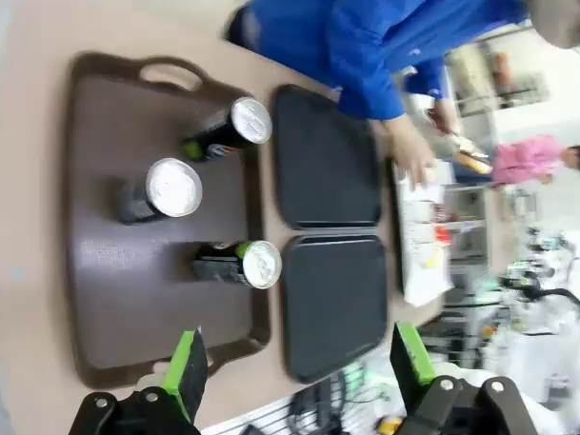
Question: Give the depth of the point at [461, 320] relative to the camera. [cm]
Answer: 286.7cm

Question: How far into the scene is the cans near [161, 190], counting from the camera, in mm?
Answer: 285mm

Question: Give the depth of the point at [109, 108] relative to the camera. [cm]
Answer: 36.0cm

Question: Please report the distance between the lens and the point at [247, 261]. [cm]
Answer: 35.1cm

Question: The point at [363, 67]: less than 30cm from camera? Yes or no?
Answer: no

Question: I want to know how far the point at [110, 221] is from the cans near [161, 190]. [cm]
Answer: 12.0cm

